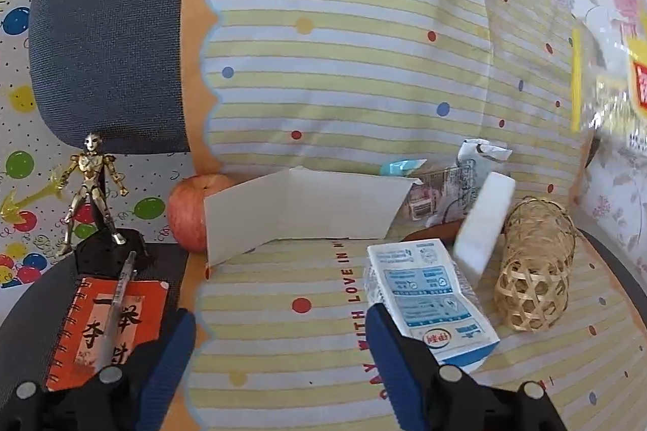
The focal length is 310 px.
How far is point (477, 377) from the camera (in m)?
0.170
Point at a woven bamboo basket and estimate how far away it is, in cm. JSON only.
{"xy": [532, 291], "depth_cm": 17.3}
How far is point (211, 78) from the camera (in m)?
0.228
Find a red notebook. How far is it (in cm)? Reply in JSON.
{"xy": [71, 368], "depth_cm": 16.4}
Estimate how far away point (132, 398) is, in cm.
6.7
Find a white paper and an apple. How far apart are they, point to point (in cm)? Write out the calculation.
White paper: at (287, 204), depth ≈ 27.1 cm
Apple: at (186, 199), depth ≈ 25.6 cm
Offset in the image plane ≈ 8.6 cm
Depth offset = 27.1 - 25.6 = 1.5 cm
Distance = √(offset in the image plane² + depth offset²) = √(8.6² + 1.5²) = 8.7 cm
